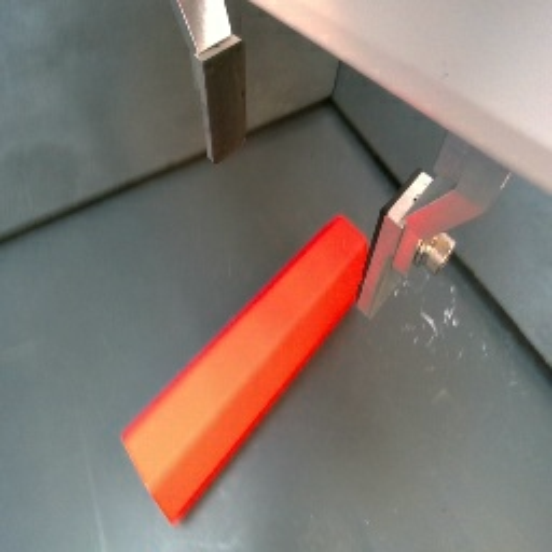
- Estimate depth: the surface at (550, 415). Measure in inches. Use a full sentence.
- In this image, the depth of the surface at (550, 415) is roughly 8in.
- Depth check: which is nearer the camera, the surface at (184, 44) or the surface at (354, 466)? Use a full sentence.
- When the surface at (184, 44) and the surface at (354, 466) are compared by distance to the camera, the closer is the surface at (354, 466).
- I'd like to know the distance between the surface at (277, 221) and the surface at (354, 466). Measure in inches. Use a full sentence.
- The 3D distance between the surface at (277, 221) and the surface at (354, 466) comes to 5in.
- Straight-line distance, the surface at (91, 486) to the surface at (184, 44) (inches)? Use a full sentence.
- The distance separating the surface at (91, 486) and the surface at (184, 44) is roughly 9in.
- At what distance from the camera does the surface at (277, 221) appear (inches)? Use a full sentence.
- Looking through the camera, the surface at (277, 221) is about 10in away.
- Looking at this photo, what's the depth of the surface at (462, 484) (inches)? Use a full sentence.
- From the viewpoint of this photo, the surface at (462, 484) is 7in away.
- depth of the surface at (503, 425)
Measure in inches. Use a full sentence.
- The z-distance from the camera to the surface at (503, 425) is 8in.
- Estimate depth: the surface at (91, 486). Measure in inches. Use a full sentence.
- The surface at (91, 486) has a depth from the camera of 7in.
